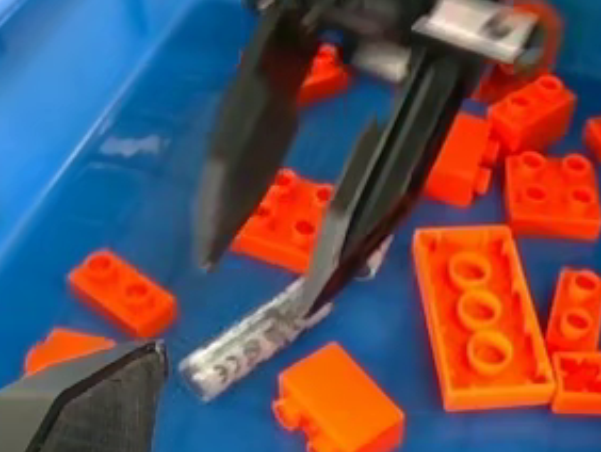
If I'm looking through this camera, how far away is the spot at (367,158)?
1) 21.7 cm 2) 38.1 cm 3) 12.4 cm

1)

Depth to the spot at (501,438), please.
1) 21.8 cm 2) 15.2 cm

1)

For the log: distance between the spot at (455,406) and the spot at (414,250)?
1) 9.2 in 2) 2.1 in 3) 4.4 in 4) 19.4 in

2)

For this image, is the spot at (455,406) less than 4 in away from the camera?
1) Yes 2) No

2)

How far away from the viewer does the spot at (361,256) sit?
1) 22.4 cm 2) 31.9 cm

1)

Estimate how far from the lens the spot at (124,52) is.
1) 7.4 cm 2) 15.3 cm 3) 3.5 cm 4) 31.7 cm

4)

